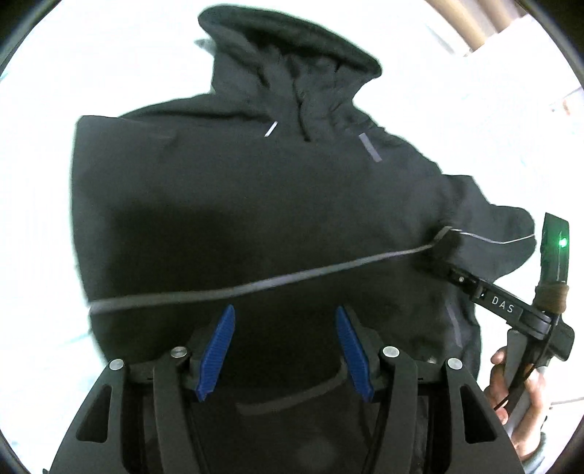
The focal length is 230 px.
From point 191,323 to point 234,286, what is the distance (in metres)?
0.045

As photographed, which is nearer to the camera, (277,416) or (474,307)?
(277,416)

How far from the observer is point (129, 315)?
0.120m

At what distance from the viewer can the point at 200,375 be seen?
6.5 cm

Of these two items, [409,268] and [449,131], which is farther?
[449,131]

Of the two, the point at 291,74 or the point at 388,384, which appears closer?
the point at 388,384

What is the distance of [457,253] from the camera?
28.9cm

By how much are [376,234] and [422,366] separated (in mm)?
191

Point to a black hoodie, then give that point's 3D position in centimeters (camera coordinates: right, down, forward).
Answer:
(256, 204), at (-3.0, -3.9, 19.3)

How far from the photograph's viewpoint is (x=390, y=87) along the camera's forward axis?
0.369m

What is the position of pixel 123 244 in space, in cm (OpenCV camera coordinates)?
(-12.0, -0.2, 13.0)

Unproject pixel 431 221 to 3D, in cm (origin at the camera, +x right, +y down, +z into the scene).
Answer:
(21.6, -4.1, 29.2)

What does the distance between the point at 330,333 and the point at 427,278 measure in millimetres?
172

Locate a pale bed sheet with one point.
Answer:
[39, 182]

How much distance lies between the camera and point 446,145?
408 millimetres

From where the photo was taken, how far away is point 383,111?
354mm

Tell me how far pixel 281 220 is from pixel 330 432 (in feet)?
0.700

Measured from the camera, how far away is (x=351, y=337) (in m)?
0.089

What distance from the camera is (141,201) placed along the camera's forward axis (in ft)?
0.478
